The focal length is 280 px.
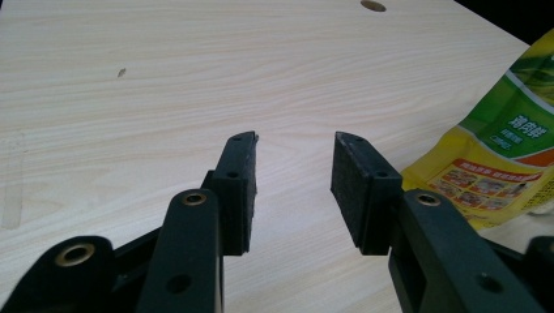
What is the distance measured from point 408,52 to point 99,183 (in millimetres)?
430

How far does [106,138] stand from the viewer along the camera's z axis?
0.762 feet

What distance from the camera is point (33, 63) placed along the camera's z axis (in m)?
0.273

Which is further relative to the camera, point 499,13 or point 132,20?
point 499,13

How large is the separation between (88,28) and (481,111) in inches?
15.62

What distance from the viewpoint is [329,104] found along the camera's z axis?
1.021 ft

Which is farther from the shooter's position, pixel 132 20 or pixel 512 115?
pixel 132 20

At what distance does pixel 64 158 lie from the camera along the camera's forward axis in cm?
21.4

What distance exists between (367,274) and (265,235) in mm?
76

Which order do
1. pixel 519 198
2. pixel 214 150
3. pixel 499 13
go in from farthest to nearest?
pixel 499 13 > pixel 214 150 > pixel 519 198

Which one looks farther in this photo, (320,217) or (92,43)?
(92,43)

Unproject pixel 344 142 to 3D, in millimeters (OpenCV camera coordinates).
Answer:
(25, -5, 104)

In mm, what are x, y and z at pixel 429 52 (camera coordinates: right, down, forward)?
(236, -162, 437)

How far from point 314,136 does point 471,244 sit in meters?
0.220

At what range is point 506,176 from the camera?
0.177 m

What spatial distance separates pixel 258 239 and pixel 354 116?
176 millimetres

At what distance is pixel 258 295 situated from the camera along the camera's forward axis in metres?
0.177

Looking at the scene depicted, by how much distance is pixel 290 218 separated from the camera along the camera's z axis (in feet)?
0.707

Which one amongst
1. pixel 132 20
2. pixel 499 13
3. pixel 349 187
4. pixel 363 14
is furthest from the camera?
pixel 499 13

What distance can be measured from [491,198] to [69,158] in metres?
0.306

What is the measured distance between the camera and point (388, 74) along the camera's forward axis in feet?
1.221

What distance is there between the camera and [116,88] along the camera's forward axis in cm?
27.1

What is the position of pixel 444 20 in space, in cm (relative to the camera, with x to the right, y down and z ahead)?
(32.3, -26.4, 54.1)
